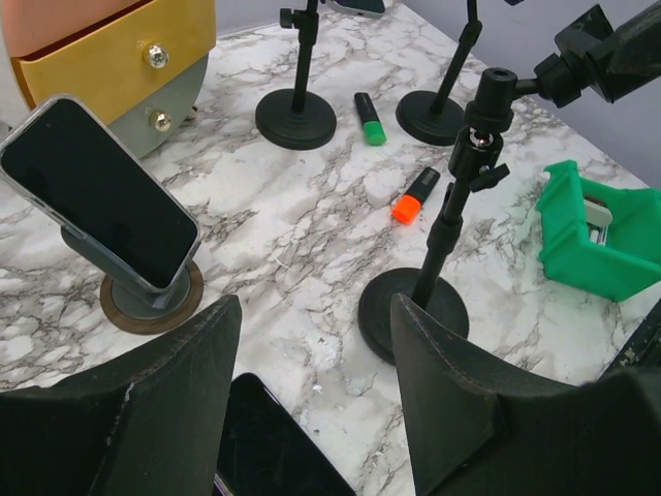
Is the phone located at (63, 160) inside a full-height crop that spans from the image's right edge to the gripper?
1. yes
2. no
2

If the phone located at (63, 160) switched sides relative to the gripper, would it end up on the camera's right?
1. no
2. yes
2

